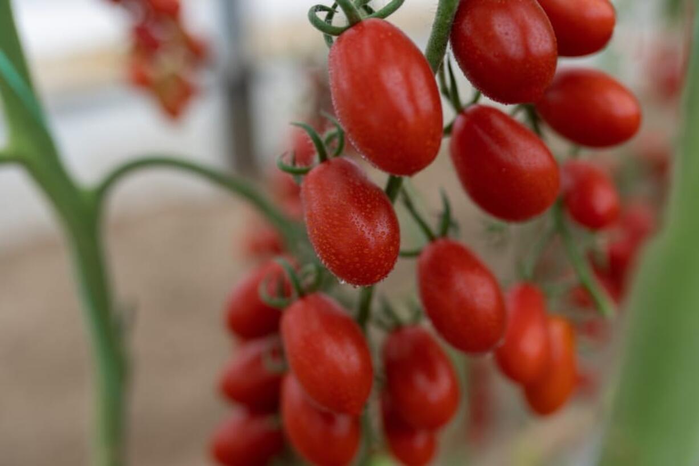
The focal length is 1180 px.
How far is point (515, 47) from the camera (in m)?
0.30
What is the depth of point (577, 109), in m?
0.36
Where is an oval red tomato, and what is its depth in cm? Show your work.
Pixel: (386, 97)
Opposite edges: (357, 24), (416, 171)
Size in the image = √((416 - 357)² + (171 - 24)²) = 158 px
Actual size ≈ 3.9 cm
Distance = focal length · actual size / size in the image = 1180 · 3.9 / 158 = 29.1 cm
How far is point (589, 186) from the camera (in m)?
0.41
